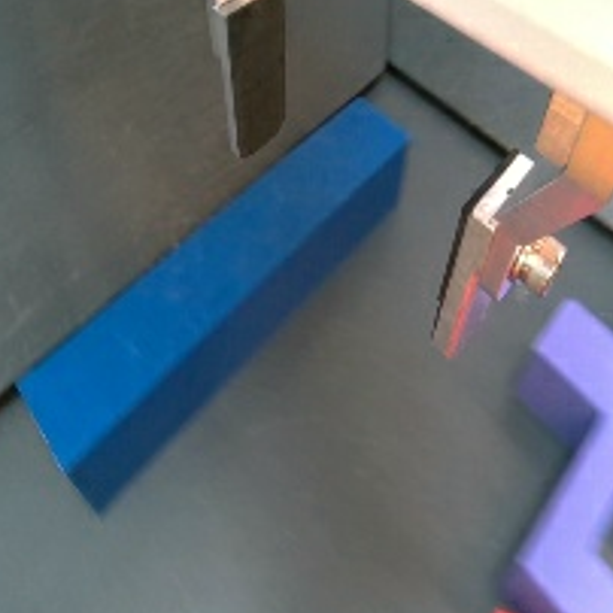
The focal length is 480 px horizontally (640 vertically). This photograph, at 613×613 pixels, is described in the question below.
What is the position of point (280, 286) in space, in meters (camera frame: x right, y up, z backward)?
(-0.012, 0.007, -0.221)

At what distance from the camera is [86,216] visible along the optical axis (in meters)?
0.23

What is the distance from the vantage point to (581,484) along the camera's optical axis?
0.17 metres

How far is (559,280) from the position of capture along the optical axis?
25.6 cm

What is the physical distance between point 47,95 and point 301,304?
0.14 m

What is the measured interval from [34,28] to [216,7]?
0.13m

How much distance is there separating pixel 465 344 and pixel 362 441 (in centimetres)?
6.7

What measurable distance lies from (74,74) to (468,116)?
230mm

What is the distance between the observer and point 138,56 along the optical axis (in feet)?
0.78

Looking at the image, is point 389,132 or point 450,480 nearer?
point 450,480

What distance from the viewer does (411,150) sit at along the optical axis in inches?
11.88

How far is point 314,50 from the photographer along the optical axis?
29.3cm

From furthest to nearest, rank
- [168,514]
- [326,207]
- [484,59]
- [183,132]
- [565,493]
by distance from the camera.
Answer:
1. [484,59]
2. [183,132]
3. [326,207]
4. [168,514]
5. [565,493]

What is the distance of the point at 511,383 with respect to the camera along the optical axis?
22.6cm

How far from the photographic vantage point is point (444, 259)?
10.28 inches

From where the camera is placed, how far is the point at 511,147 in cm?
29.4

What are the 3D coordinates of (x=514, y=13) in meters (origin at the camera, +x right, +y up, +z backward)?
(0.028, 0.030, -0.063)

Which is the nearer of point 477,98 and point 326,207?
point 326,207

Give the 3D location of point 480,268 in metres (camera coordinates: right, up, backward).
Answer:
(0.045, 0.007, -0.123)

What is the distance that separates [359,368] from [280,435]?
0.04 m

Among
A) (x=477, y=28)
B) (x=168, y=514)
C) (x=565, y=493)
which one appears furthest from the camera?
(x=168, y=514)

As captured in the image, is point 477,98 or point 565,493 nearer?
point 565,493
